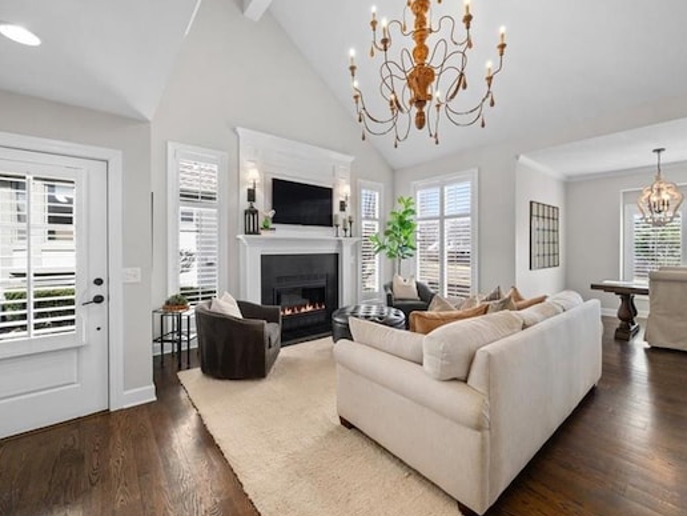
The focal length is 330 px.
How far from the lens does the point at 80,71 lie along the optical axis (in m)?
2.04

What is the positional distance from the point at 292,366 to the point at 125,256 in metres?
1.98

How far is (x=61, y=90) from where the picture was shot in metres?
2.25

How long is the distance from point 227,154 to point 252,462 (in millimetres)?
3948

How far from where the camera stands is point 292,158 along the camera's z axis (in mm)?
5384

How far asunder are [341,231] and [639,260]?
569cm

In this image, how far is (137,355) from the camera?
2852 mm

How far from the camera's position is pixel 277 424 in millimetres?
2493

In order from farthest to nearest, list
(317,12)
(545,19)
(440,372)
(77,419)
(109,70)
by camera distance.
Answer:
(317,12) → (545,19) → (77,419) → (109,70) → (440,372)

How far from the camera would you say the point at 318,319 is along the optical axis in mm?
5750

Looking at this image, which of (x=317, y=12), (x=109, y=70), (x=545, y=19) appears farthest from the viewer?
(x=317, y=12)

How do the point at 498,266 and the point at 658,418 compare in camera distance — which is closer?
the point at 658,418

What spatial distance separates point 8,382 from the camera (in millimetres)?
2327

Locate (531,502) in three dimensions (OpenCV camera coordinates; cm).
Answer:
(99, 129, 178)

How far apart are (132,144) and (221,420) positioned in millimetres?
2366

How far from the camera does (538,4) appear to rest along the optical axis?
350cm

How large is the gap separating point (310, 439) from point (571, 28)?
15.7 feet

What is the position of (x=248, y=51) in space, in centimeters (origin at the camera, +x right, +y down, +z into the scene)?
(-144, -312, 489)

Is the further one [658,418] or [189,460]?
[658,418]

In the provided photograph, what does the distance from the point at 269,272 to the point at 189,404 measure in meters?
2.44

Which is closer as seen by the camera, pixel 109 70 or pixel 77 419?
pixel 109 70

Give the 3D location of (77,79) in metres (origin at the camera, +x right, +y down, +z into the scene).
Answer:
(-1.75, -1.18, 2.12)

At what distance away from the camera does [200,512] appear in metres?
1.71
